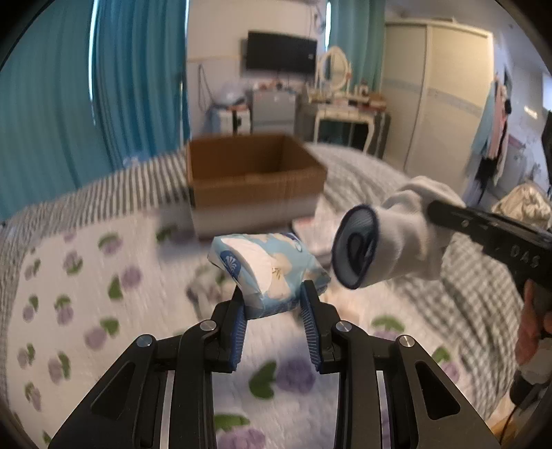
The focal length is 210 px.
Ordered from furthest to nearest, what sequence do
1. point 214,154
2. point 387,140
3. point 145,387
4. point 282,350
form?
point 387,140 > point 214,154 > point 282,350 > point 145,387

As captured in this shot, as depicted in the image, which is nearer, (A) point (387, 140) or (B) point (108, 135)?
(B) point (108, 135)

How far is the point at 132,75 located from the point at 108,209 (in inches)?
73.95

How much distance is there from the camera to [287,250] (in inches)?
5.57

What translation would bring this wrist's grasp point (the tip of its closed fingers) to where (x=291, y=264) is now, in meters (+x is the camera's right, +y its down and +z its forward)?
(0.012, -0.014, 0.004)

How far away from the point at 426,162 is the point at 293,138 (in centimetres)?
217.1

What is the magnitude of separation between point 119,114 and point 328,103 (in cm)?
203.4

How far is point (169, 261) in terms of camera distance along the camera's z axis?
306mm

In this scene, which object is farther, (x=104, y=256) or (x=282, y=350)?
(x=104, y=256)

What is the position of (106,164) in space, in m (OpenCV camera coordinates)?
(-1.609, -0.652, 1.519)

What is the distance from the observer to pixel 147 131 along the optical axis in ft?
5.42

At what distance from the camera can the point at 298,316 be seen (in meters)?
0.25

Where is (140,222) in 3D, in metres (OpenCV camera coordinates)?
(-0.258, -0.018, 0.358)

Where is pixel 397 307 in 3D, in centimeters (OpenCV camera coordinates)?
(18.5, 11.2, 26.2)

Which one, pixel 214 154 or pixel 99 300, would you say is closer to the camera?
pixel 99 300

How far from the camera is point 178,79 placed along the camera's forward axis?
1.49 m

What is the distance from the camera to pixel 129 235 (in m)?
0.34

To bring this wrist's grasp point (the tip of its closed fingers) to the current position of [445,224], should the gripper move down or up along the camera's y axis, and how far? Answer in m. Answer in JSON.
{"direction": "up", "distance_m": 0.040}

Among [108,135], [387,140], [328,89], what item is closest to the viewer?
[108,135]

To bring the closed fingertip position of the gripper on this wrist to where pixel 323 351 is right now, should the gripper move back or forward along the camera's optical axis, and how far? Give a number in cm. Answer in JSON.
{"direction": "back", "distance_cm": 6.1}

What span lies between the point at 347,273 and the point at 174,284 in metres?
0.25

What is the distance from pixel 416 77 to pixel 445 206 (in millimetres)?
2563

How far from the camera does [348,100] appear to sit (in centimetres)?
180.7

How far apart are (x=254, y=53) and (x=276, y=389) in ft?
7.22

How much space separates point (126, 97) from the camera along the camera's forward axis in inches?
52.88

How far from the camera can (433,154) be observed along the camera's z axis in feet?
5.37

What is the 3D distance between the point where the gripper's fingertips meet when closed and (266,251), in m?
0.02
